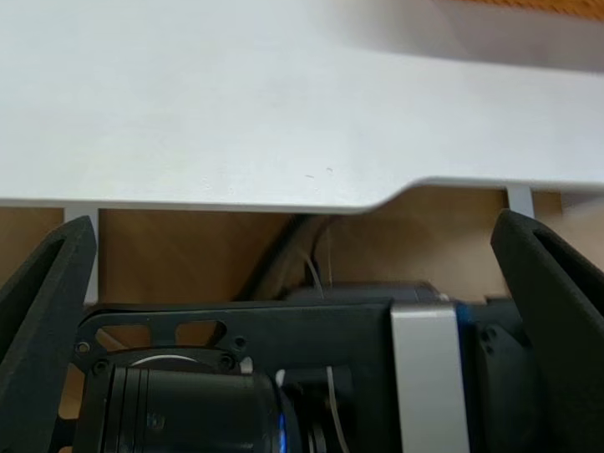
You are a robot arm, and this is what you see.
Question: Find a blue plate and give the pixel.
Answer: not in view

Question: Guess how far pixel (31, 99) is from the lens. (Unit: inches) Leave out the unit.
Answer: 13.4

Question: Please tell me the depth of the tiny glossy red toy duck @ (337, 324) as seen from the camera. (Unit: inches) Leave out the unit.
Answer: no tiny glossy red toy duck in view

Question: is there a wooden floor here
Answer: yes

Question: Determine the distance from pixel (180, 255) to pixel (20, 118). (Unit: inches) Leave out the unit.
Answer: 22.7

